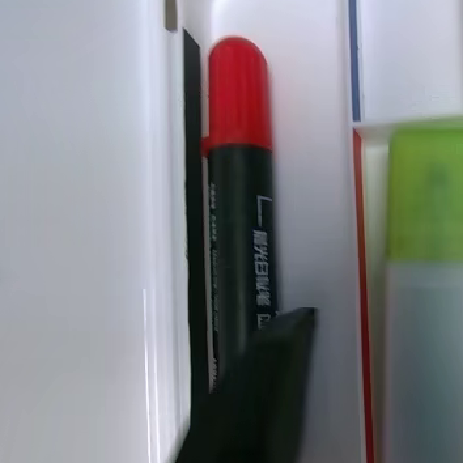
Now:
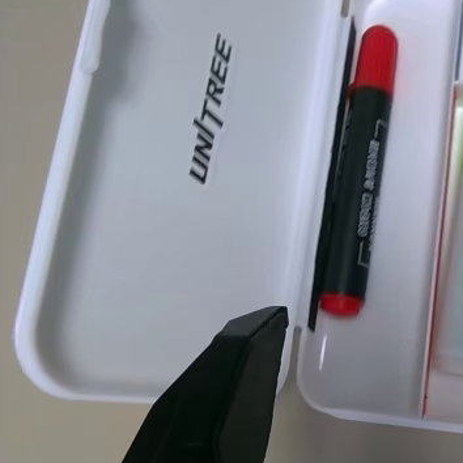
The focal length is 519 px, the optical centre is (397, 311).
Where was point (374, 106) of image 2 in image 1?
[249, 173]
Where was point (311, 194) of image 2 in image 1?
[176, 324]
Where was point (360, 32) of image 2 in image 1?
[203, 50]
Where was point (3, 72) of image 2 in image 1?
out of view
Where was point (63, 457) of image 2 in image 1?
out of view
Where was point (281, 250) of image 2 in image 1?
[145, 423]
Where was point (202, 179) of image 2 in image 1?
out of view
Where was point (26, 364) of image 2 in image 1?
out of view
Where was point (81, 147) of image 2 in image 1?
out of view
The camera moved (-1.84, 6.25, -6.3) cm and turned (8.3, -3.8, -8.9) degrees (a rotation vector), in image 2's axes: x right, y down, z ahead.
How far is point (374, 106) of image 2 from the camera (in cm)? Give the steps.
Same point in image 1: (249, 173)
Lens distortion: small
Without the rotation = (249, 173) rotated by (-8.3, 3.8, 8.9) degrees = (306, 235)
Parallax in y = 235 − 106 = 129 px
Pixels from centre = 235 − 311 = -76 px
Depth = (focal length × move down − pixels from centre × move ahead) ÷ parallax = (519 × 6.25 − (-76) × (-6.3)) ÷ 129 = (3243.75 − 478.8) ÷ 129 = 2764.95 ÷ 129 = 21.4 cm
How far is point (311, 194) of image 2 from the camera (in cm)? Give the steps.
Same point in image 1: (176, 324)
Lens distortion: small
Without the rotation = (176, 324) rotated by (-8.3, 3.8, 8.9) degrees = (209, 367)
Parallax in y = 367 − 194 = 173 px
Pixels from centre = 367 − 311 = 56 px
Depth = (focal length × move down − pixels from centre × move ahead) ÷ parallax = (519 × 6.25 − 56 × (-6.3)) ÷ 173 = (3243.75 − (-352.8)) ÷ 173 = 3596.55 ÷ 173 = 20.8 cm
